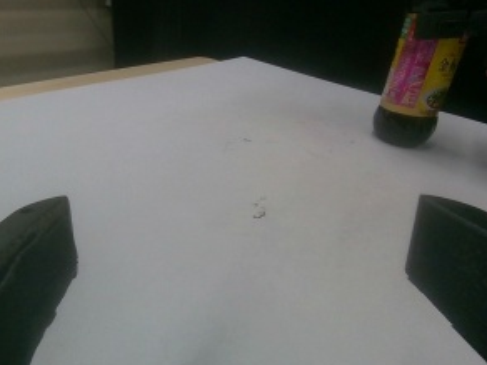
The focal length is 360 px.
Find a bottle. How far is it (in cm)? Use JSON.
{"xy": [427, 57], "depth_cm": 35.9}
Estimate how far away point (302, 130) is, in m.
0.417
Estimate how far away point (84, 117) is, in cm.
37.7
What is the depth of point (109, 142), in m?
0.338
